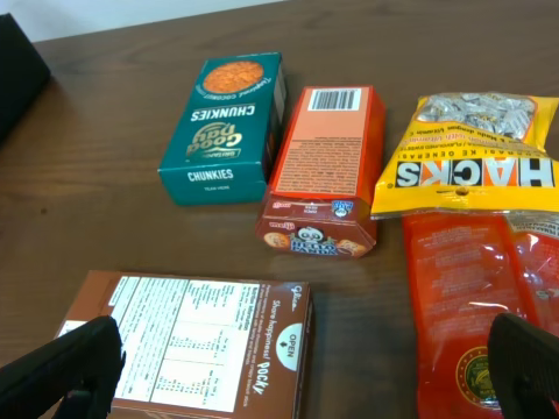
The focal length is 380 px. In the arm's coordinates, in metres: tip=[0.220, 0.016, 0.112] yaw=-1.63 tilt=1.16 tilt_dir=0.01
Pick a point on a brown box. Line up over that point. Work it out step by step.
Brown box: pixel (316, 221)
Going straight down, the gripper lands: below the picture
Gap right in the picture ≈ -0.004 m
Gap up in the picture ≈ 0.111 m
Picture right, in the arm's axes = (cos(yaw), sin(yaw)) = (cos(-1.63), sin(-1.63)) = (-0.059, -0.998)
Picture up, in the arm's axes = (-sin(yaw), cos(yaw)) = (0.998, -0.059)
Move = gap right × picture right + gap up × picture up = -0.004 × (-0.059, -0.998) + 0.111 × (0.998, -0.059) = (0.111, -0.003) m
Goal = tip + move = (0.220, 0.016) + (0.111, -0.003) = (0.331, 0.013) m
Distance to move = √(0.111² + (-0.003)²) = 0.111 m
Lined up before the move (within 0.02 m)? 0.111 ≥ 0.02, so no
